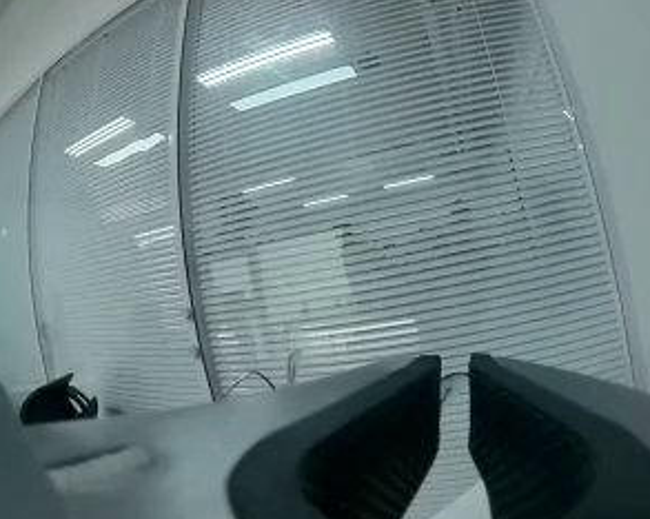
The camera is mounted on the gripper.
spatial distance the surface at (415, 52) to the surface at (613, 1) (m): 0.517
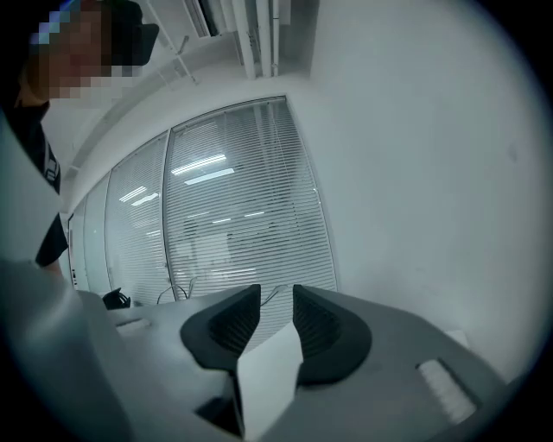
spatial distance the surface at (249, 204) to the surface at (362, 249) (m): 0.687
